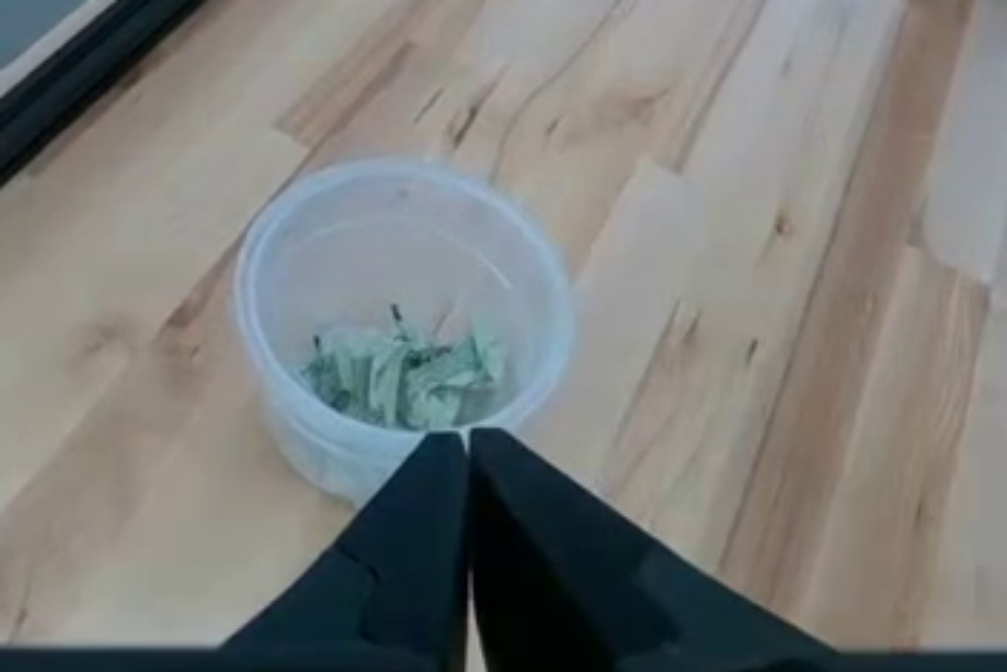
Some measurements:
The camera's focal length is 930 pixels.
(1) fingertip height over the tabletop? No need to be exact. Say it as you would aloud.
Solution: Two hundred twenty millimetres
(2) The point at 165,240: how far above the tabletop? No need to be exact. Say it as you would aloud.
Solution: Zero millimetres
